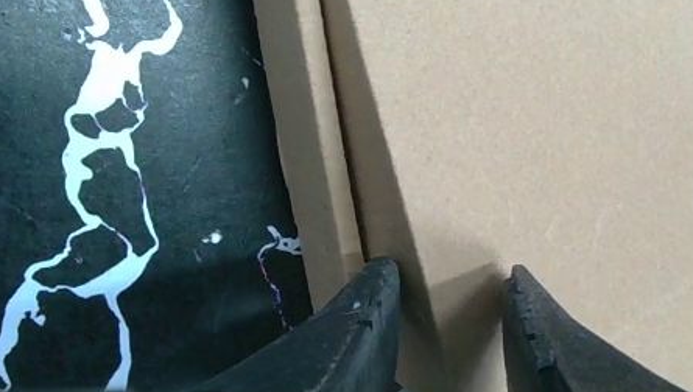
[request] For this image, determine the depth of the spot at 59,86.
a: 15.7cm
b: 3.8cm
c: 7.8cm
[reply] a: 15.7cm
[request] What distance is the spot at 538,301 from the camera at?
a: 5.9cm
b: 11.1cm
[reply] b: 11.1cm
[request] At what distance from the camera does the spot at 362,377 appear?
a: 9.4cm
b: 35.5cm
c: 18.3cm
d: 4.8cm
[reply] a: 9.4cm
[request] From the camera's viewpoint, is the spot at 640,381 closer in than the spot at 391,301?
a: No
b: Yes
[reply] b: Yes
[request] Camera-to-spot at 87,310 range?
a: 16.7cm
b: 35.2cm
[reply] a: 16.7cm
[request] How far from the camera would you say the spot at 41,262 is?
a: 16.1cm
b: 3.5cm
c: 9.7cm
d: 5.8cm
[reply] a: 16.1cm
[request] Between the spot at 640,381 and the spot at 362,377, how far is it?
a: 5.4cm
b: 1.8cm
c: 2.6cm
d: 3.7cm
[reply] d: 3.7cm
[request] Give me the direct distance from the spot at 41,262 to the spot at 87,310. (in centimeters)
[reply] 1.5cm
